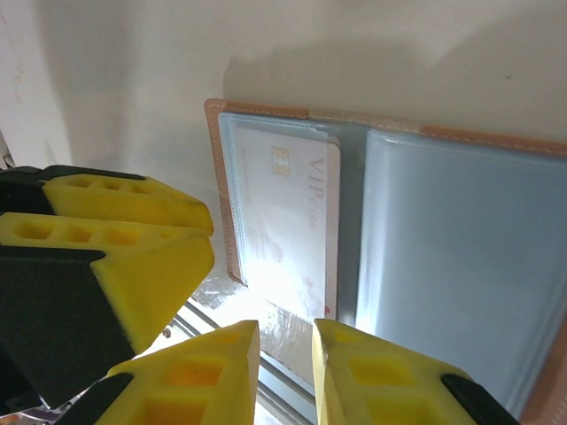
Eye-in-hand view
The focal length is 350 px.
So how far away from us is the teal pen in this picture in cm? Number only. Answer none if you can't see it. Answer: none
Are the camera and the white credit card less than 6 centimetres apart? Write 1 for yes and 0 for no. Answer none if you can't see it. Answer: 0
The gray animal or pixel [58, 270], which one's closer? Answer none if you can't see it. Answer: none
